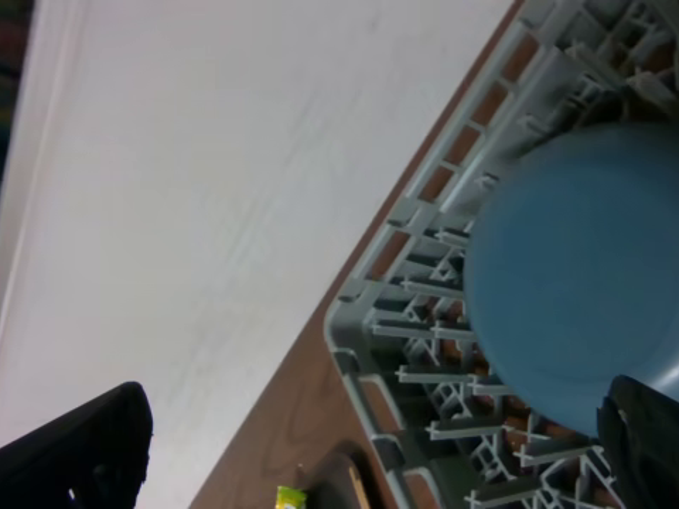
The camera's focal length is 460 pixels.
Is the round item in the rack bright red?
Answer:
No, it's blue
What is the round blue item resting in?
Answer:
A grey dish rack
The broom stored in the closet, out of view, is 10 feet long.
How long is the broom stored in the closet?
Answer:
10 feet
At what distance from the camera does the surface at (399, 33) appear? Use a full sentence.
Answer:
The distance between the camera and the surface at (399, 33) comes out to 18.0 inches.
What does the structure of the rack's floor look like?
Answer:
It is an open lattice with rows of upright prongs.
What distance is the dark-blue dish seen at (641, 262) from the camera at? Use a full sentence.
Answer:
The dark-blue dish seen at (641, 262) sits 8.9 inches from the camera.
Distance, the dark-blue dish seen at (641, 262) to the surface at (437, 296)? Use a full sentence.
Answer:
The distance of the dark-blue dish seen at (641, 262) from the surface at (437, 296) is about 9.3 inches.
